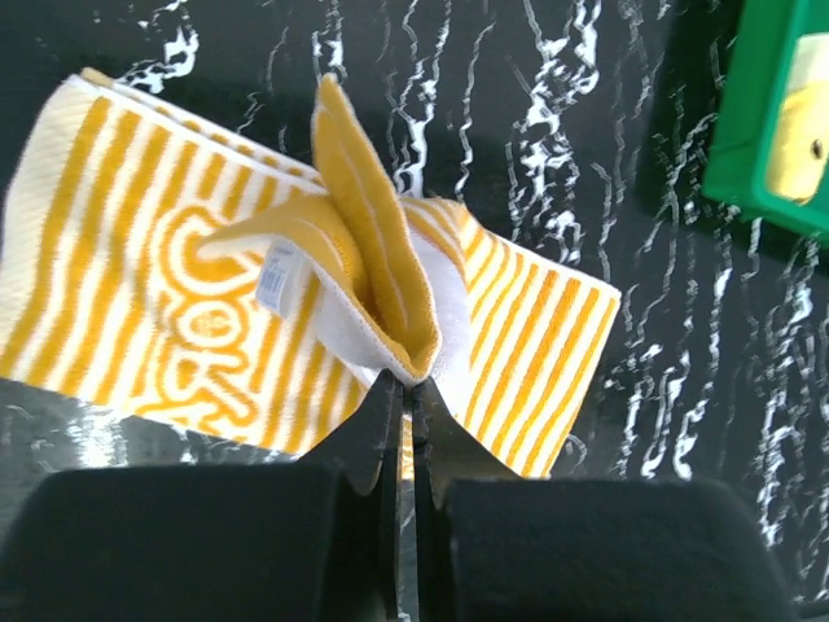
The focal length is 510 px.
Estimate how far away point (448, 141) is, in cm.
35.3
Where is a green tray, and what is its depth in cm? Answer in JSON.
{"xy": [772, 25], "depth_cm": 39.4}
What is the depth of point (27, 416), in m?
0.282
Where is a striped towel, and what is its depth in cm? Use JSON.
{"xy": [211, 285], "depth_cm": 30.2}
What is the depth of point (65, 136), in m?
0.266
